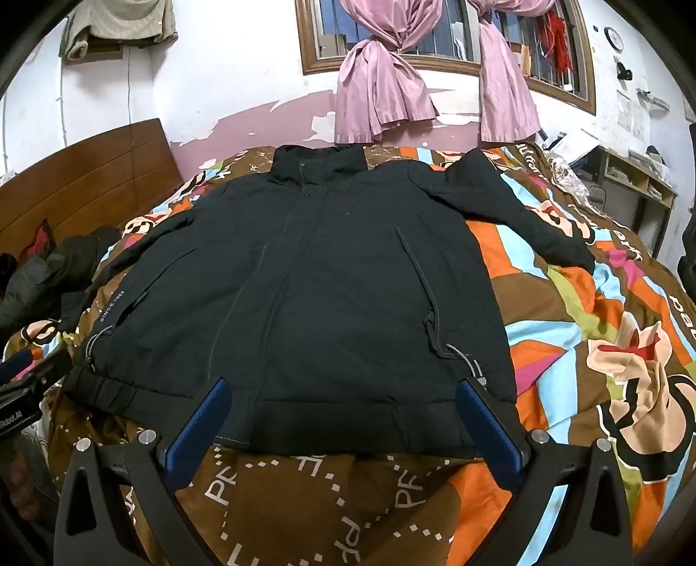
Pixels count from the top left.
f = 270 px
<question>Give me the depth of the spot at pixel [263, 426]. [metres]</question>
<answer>0.197 metres, roughly.</answer>
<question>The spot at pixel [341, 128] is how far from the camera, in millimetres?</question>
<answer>1099 millimetres from the camera.</answer>
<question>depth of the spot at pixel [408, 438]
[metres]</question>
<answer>Roughly 0.190 metres.</answer>
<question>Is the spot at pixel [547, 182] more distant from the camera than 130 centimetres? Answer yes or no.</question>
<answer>No.</answer>
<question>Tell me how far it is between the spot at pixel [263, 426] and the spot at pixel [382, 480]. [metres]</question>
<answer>About 0.105 metres, straight-line.</answer>
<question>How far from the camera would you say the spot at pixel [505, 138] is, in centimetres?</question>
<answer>It's about 96.1 centimetres away.</answer>
